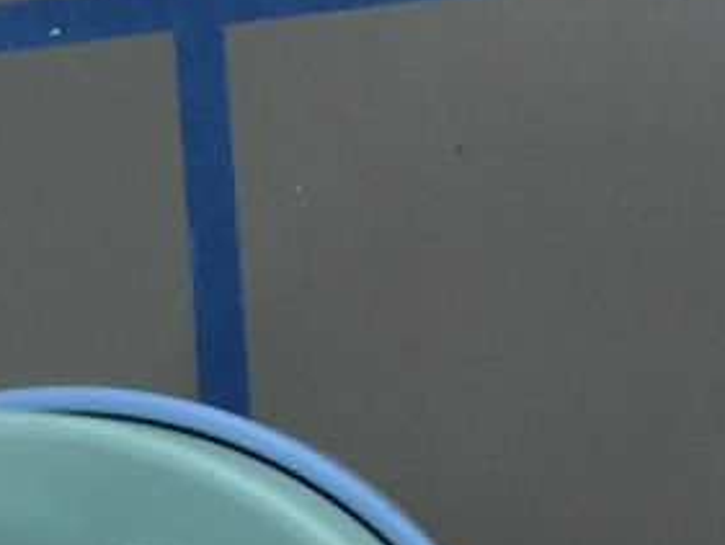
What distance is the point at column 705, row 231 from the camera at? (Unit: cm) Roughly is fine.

21 cm

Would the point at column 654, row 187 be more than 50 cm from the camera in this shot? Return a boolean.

false

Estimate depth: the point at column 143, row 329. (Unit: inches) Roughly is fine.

9 in

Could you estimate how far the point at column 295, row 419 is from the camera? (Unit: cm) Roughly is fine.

22 cm

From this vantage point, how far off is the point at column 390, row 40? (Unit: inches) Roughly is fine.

9 in

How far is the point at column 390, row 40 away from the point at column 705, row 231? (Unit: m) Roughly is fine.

0.07 m

